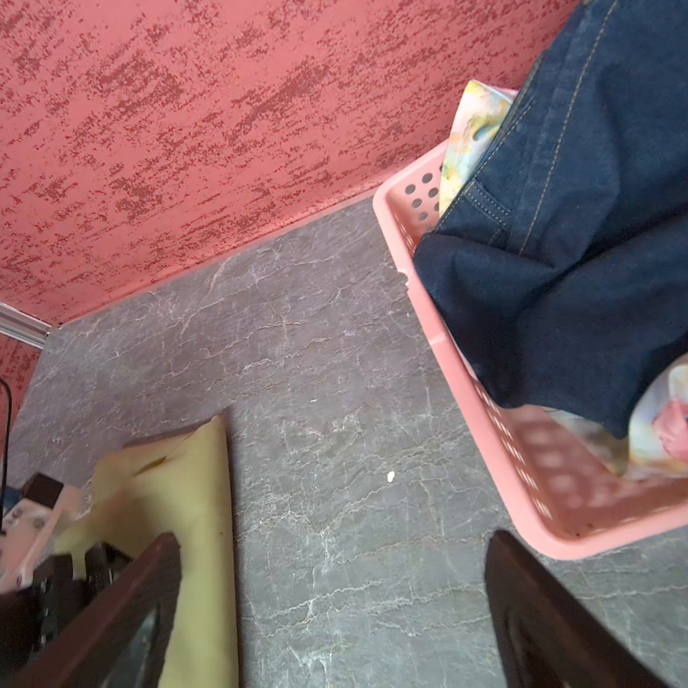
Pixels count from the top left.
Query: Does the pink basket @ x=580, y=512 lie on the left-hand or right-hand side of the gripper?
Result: right
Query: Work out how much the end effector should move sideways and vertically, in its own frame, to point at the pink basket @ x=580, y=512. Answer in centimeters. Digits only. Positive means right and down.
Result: 14.8, 9.9
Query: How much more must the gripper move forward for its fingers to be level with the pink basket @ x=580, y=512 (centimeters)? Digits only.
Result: 9.9
